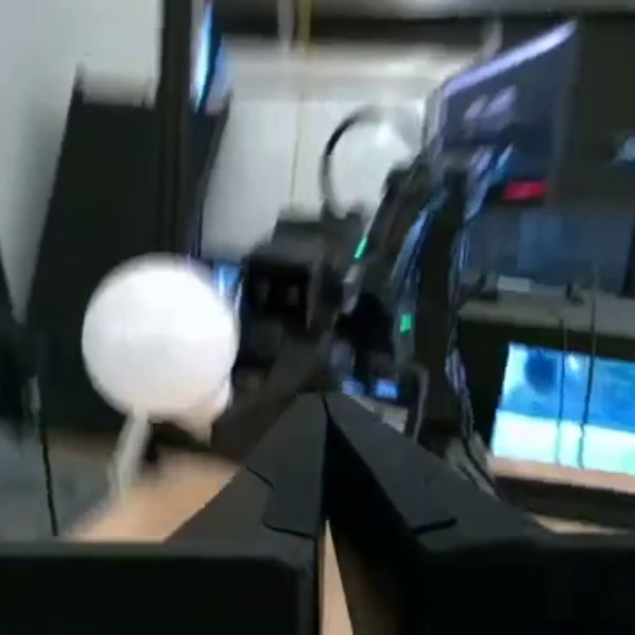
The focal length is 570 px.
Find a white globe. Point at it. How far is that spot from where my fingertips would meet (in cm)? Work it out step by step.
Where the fingertips would meet: pixel (327, 416), depth ≈ 10.9 cm
White globe: pixel (161, 320), depth ≈ 20.4 cm
Ahead = object depth - fingertip depth = 20.4 - 10.9 = 9.5 cm
Right of the fingertips ≈ -5.0 cm
Down from the fingertips ≈ -1.8 cm
Total distance = √(ahead² + right² + down²) = √(9.5² + (-5.0)² + (-1.8)²) = 10.9 cm
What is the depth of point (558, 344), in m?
0.962
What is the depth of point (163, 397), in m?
0.205
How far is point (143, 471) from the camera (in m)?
0.708
